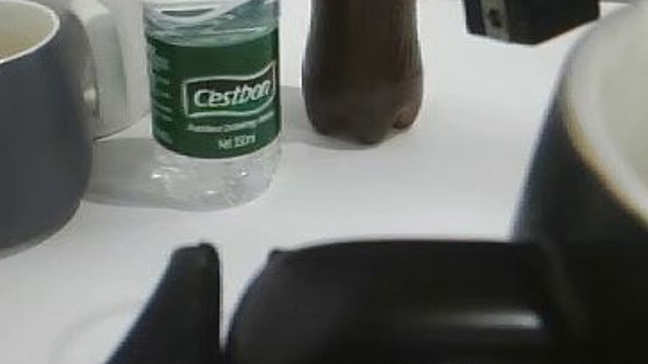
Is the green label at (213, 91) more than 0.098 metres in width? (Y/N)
N.
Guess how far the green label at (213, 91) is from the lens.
Roughly 36.1 centimetres.
